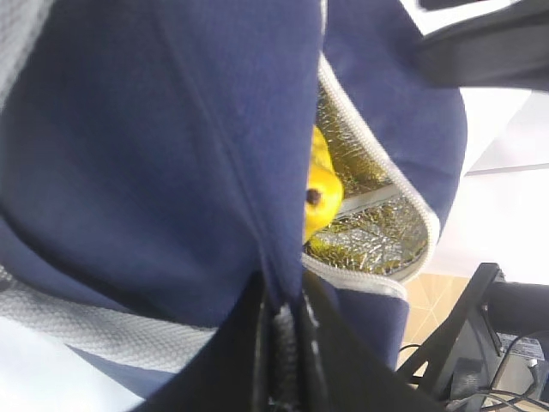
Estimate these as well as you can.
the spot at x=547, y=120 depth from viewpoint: 77 cm.
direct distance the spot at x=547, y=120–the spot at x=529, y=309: 41 cm.
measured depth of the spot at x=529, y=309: 52 cm.
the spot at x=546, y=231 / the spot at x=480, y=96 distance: 49 cm.
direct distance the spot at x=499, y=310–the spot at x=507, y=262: 56 cm.
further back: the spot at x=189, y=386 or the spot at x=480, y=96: The spot at x=480, y=96.
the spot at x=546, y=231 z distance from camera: 92 cm.
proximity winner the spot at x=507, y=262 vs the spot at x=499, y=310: The spot at x=499, y=310.
